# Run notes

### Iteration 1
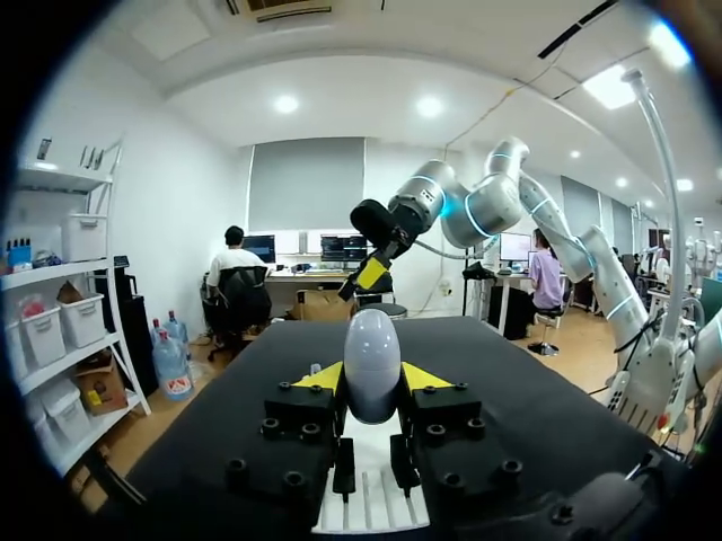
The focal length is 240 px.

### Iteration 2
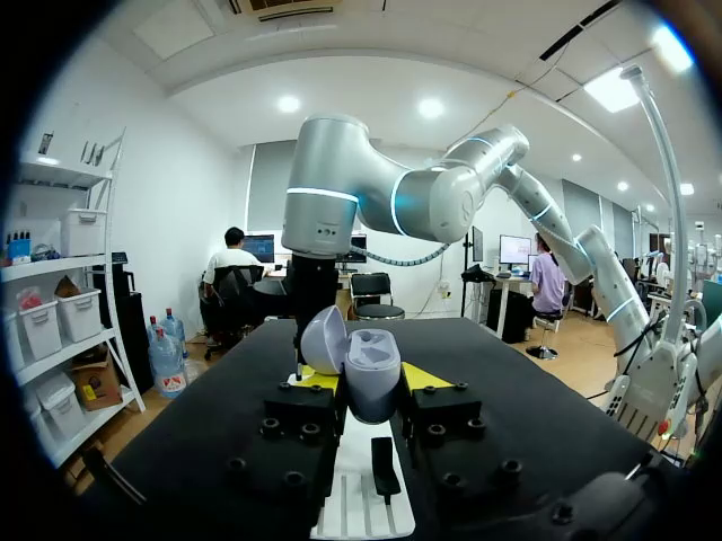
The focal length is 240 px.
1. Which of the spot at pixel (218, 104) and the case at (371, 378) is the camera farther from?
spot at pixel (218, 104)
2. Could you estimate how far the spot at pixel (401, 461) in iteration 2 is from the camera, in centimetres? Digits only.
20.0
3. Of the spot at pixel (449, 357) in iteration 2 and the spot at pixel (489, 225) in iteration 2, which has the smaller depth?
spot at pixel (449, 357) in iteration 2
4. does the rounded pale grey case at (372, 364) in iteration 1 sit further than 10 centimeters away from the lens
Nope
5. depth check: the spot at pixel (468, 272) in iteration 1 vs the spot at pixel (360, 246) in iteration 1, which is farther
spot at pixel (360, 246) in iteration 1
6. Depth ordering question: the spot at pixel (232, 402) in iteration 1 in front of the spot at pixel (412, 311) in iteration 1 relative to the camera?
Yep
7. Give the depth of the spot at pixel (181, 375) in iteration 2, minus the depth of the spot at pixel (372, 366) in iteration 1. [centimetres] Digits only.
103.1
